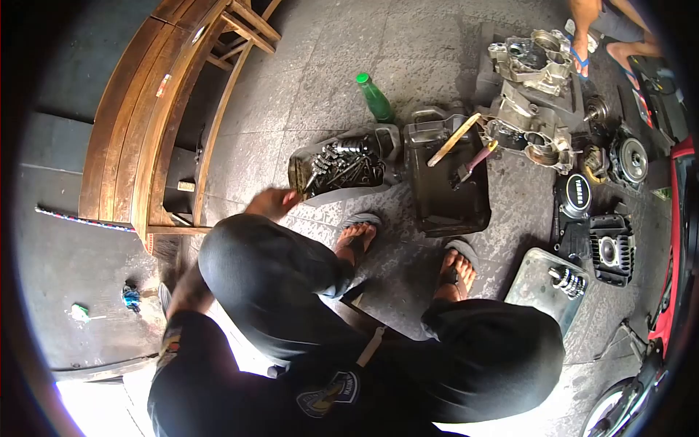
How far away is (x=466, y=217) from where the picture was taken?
1.729 ft

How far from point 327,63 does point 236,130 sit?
0.494 m

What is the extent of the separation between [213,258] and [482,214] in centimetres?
56.0

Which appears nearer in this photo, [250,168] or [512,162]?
[512,162]

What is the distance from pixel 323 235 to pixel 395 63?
61.6 cm

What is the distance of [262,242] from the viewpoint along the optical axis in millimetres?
218

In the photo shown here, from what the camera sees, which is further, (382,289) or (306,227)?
(306,227)

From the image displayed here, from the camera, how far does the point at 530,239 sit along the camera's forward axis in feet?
1.539

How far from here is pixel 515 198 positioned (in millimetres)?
490

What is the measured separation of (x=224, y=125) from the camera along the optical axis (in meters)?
0.880

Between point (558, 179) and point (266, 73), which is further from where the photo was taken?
point (266, 73)

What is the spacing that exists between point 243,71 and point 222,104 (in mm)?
385

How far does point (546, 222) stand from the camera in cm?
45.0

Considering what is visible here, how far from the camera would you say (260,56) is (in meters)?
0.835

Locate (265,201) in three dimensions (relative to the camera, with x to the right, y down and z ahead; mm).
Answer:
(-178, -29, 393)

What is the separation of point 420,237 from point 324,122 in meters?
0.473

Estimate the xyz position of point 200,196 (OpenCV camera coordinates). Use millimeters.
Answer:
(-602, -79, 684)

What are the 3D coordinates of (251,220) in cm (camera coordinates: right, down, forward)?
(-12.3, 0.4, 23.2)

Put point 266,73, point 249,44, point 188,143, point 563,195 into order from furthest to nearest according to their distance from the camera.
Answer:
point 188,143 → point 266,73 → point 249,44 → point 563,195

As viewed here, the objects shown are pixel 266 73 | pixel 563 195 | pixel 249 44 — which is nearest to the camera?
pixel 563 195

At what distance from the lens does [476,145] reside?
1.710 ft

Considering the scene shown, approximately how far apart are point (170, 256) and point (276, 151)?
90.8 centimetres

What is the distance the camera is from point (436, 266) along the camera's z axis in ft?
1.841
